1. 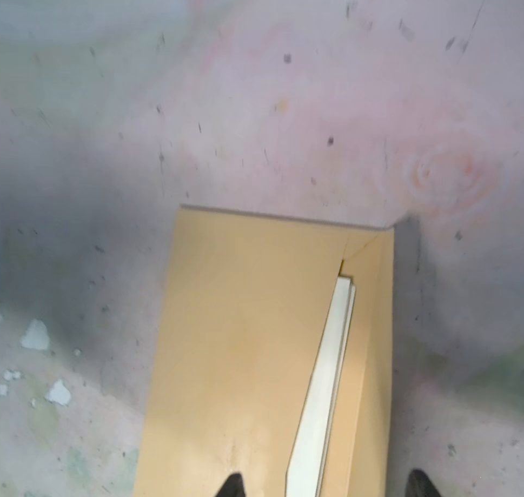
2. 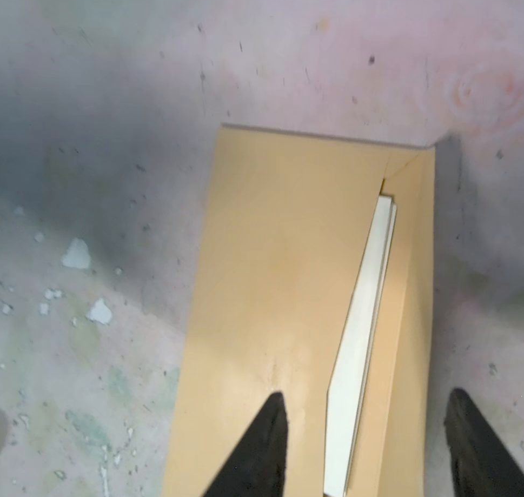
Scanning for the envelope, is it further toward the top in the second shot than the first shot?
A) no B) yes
B
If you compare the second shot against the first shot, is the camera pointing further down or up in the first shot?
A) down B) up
B
